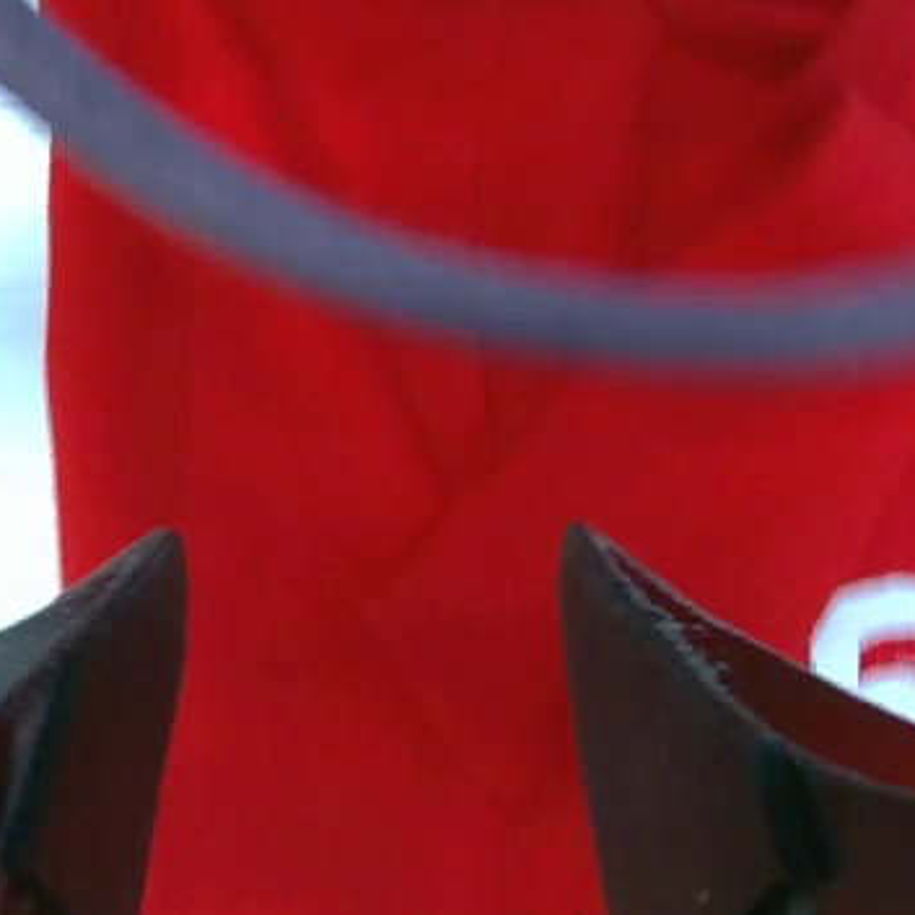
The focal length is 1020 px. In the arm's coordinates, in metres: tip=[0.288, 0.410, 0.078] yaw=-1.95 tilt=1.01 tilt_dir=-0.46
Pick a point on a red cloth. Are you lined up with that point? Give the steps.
Red cloth: at (802, 60)
Spot straight below the gripper: (343, 556)
Offset right in the image ≈ 0.099 m
Offset up in the image ≈ 0.110 m
Image right, in the arm's axes = (cos(yaw), sin(yaw)) = (cos(-1.95), sin(-1.95)) = (-0.370, -0.929)
Image up, in the arm's axes = (-sin(yaw), cos(yaw)) = (0.929, -0.370)
Move = offset right × image right + offset up × image up = 0.099 × (-0.370, -0.929) + 0.110 × (0.929, -0.370) = (0.066, -0.133) m
Goal = tip + move = (0.288, 0.410) + (0.066, -0.133) = (0.354, 0.277) m
Distance to move = √(0.066² + (-0.133)²) = 0.148 m
Lined up (within 0.02 m)? 0.148 ≥ 0.02, so no
